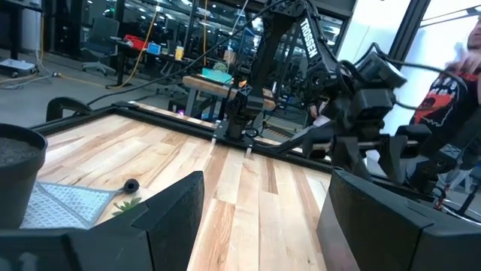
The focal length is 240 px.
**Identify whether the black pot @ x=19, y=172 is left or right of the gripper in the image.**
left

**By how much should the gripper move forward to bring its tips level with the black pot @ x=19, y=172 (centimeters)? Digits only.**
11.6

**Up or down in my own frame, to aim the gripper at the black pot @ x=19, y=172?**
down

